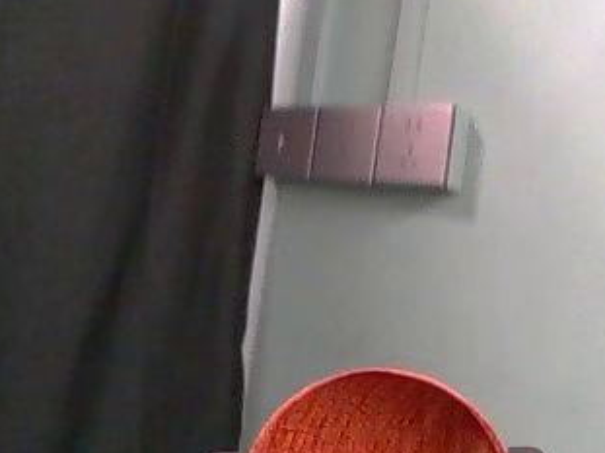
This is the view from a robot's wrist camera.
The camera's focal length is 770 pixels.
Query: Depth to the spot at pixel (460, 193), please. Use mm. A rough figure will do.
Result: 796 mm
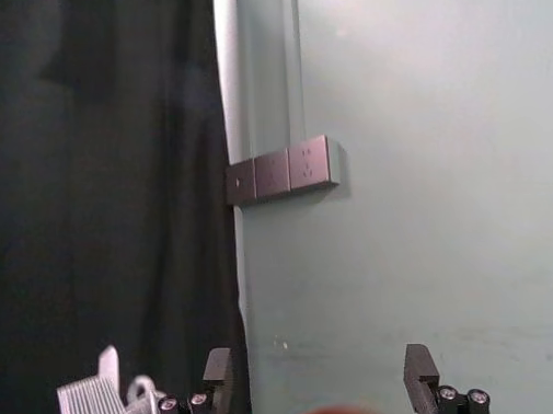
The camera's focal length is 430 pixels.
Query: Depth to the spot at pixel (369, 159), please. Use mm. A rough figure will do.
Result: 747 mm
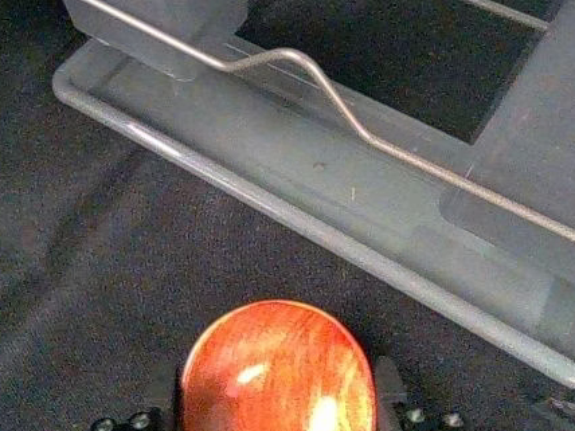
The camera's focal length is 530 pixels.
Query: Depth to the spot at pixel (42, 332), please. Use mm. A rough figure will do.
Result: 193 mm
